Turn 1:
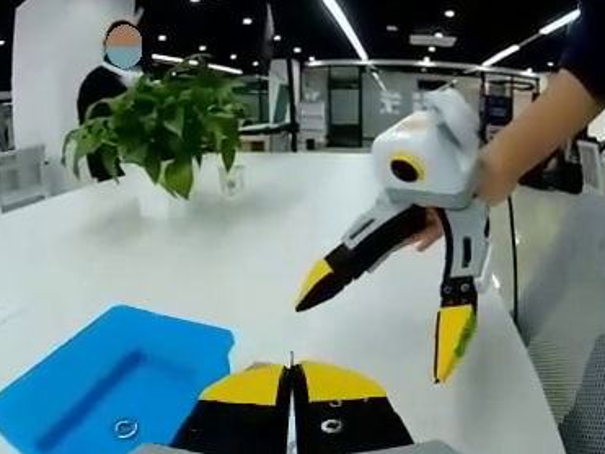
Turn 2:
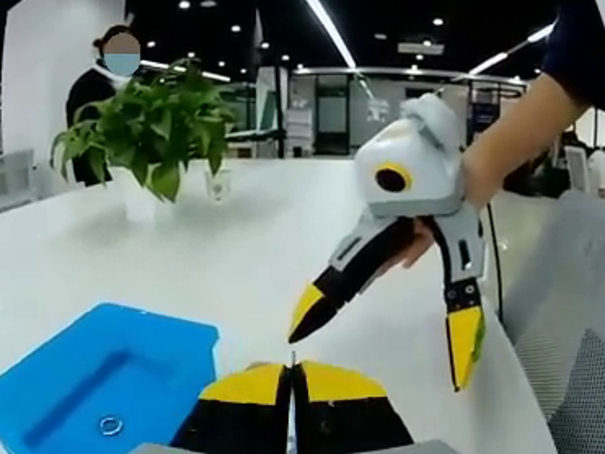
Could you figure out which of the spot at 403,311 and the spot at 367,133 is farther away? The spot at 367,133 is further.
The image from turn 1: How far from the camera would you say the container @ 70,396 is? Somewhere near 20.0 centimeters.
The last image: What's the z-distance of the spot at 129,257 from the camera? 50.5 centimeters from the camera.
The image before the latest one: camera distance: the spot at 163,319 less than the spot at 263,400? nope
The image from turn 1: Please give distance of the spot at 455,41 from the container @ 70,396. They're about 629.6 centimeters apart.
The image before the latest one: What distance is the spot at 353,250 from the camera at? I'd say 27.8 centimeters.
